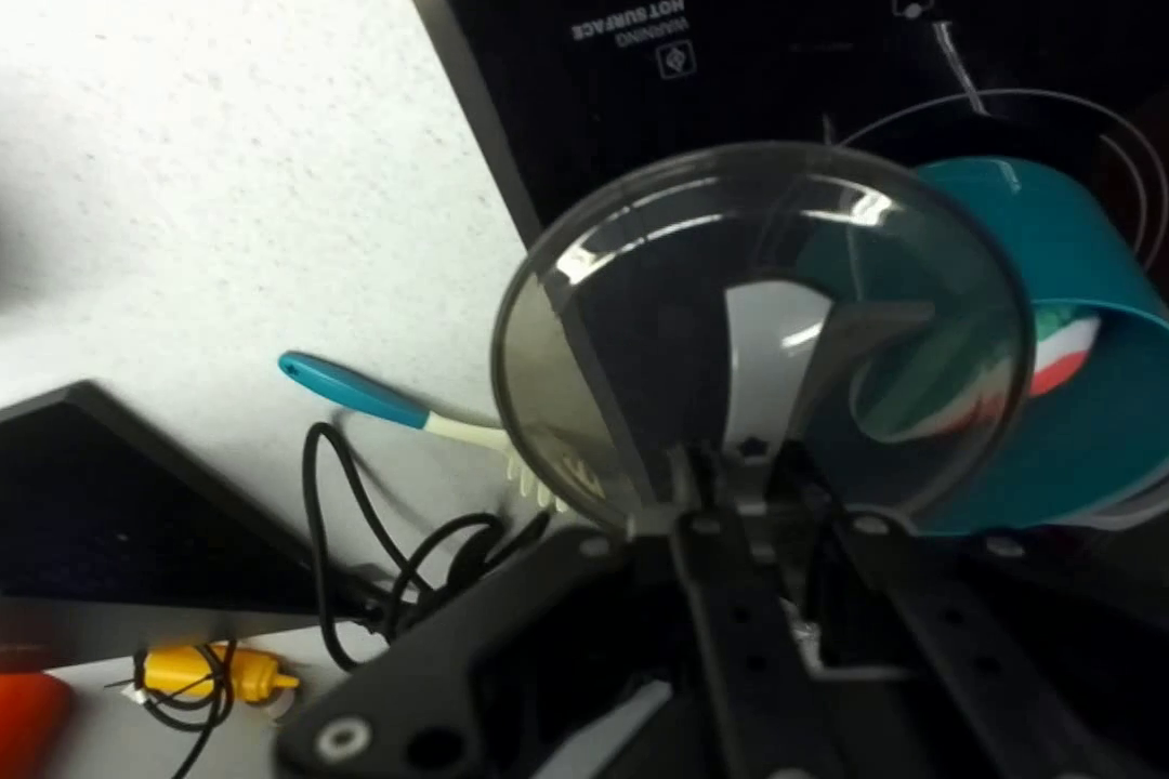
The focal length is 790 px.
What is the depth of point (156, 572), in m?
0.52
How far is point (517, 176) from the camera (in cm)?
27.4
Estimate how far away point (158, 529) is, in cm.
48.2
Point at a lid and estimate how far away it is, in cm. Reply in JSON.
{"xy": [764, 299], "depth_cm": 13.5}
